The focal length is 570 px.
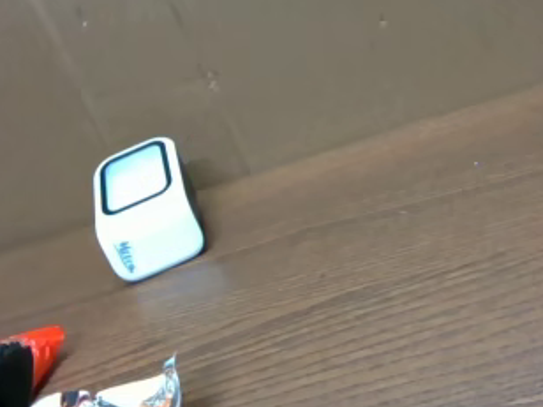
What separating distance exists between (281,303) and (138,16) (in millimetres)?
346

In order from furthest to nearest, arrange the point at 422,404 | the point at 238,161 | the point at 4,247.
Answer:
the point at 4,247 > the point at 238,161 > the point at 422,404

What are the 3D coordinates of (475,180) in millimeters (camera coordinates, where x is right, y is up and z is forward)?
(170, 19, 468)

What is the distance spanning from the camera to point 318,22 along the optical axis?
56.9 centimetres

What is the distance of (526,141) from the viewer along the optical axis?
1.600 feet

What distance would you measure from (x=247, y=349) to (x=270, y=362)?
25 mm

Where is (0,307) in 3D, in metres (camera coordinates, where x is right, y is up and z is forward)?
(-0.283, -0.108, 0.621)

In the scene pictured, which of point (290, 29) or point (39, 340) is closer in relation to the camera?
point (39, 340)

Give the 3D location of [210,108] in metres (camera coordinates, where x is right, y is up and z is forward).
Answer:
(-0.067, 0.106, 0.635)

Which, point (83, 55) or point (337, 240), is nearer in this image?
point (337, 240)

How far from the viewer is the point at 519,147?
1.586 ft

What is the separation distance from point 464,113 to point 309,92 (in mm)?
165

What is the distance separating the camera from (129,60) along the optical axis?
0.62 metres

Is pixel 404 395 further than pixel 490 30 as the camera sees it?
No

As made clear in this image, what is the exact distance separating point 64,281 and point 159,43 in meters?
0.27

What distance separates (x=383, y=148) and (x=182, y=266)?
233 mm

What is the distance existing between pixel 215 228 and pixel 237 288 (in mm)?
121

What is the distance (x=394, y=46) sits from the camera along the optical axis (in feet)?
1.87

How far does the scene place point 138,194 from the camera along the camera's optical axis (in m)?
0.55

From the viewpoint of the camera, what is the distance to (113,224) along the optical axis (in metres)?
0.53

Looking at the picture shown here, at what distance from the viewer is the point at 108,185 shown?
1.873 feet

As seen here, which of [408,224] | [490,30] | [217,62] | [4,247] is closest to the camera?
[408,224]

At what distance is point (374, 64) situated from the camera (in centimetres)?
58.3
